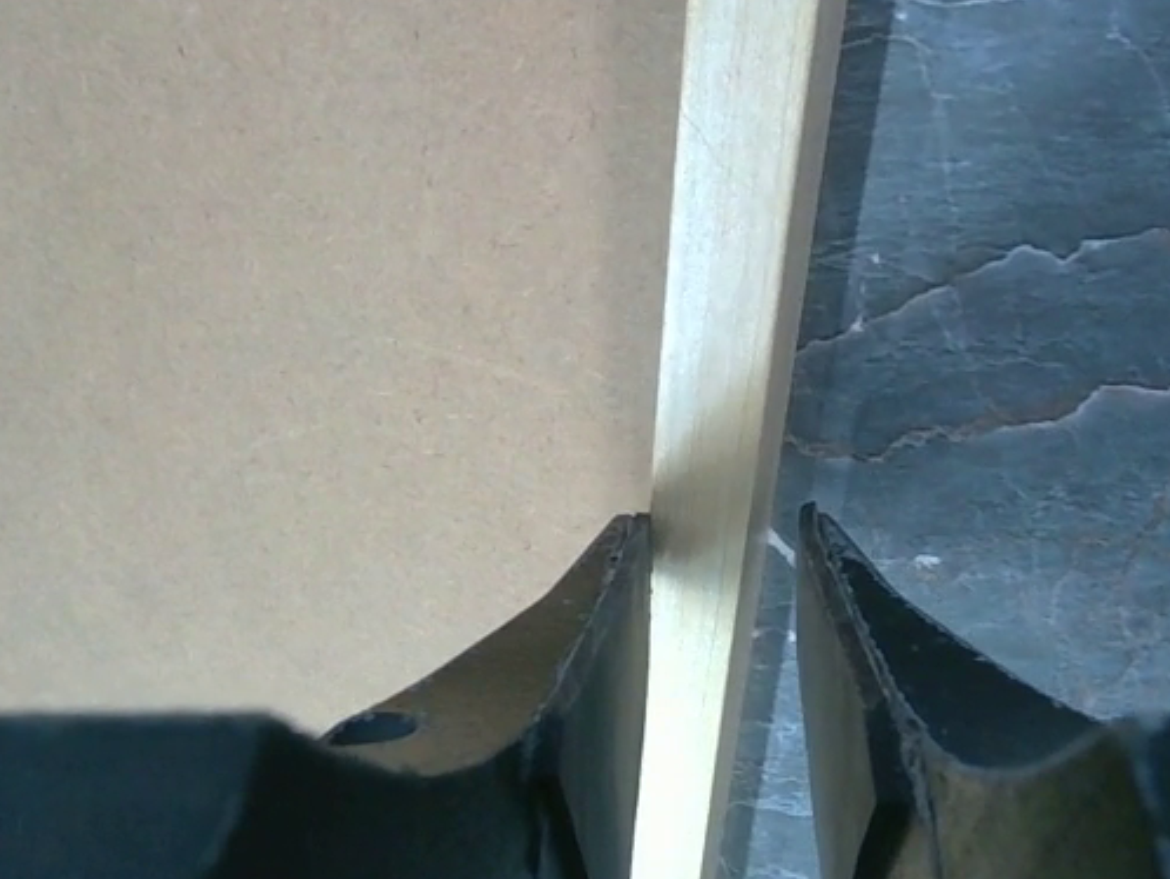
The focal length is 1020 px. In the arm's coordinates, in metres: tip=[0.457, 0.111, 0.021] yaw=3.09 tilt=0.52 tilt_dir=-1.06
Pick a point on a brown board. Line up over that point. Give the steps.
Brown board: pixel (210, 179)
Spot straight below the gripper: (737, 510)
Gap right in the picture ≈ -0.088 m
Gap up in the picture ≈ 0.044 m
Picture right, in the arm's axes = (cos(yaw), sin(yaw)) = (cos(3.09), sin(3.09)) = (-0.999, 0.052)
Picture up, in the arm's axes = (-sin(yaw), cos(yaw)) = (-0.052, -0.999)
Move = gap right × picture right + gap up × picture up = -0.088 × (-0.999, 0.052) + 0.044 × (-0.052, -0.999) = (0.086, -0.049) m
Target = tip + move = (0.457, 0.111) + (0.086, -0.049) = (0.543, 0.062) m
Distance to move = √(0.086² + (-0.049)²) = 0.099 m
Lined up before the move (within 0.02 m)? 0.099 ≥ 0.02, so no
